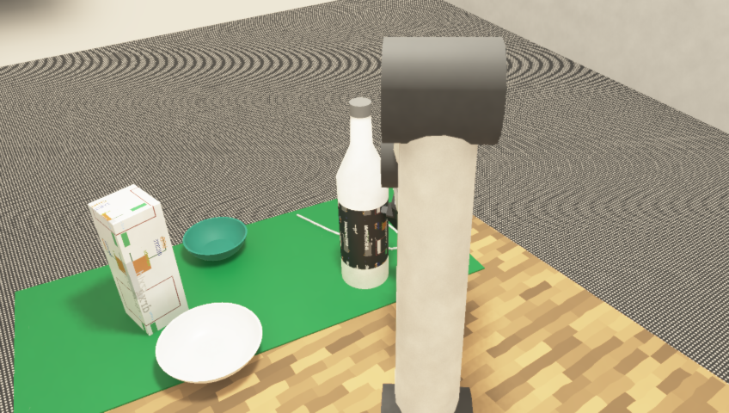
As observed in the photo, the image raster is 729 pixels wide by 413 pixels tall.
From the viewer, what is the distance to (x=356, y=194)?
0.804m

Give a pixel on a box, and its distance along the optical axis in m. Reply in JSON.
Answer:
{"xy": [140, 256], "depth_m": 0.767}

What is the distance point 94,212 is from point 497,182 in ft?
7.653

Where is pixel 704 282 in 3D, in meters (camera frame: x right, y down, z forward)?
(1.317, 0.295, 2.212)

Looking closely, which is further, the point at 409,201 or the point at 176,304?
the point at 176,304

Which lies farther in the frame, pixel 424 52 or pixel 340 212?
pixel 340 212

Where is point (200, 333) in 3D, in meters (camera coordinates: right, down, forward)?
(-0.236, 0.182, 0.822)

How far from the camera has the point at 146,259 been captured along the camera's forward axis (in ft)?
2.544

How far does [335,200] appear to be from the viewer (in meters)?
1.114

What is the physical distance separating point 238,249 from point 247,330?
0.184m

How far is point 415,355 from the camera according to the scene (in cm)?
48.3

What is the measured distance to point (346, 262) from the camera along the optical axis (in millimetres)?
888

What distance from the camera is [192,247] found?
97.6 cm

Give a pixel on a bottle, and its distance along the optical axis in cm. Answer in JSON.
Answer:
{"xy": [362, 205], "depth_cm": 81.4}

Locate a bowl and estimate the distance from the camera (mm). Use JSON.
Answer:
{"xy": [209, 342], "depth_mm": 811}

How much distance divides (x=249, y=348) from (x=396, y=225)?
276mm

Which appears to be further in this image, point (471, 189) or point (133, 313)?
point (133, 313)

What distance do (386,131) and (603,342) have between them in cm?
57.0

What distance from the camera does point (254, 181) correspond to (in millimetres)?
2908

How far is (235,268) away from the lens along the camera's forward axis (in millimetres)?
951
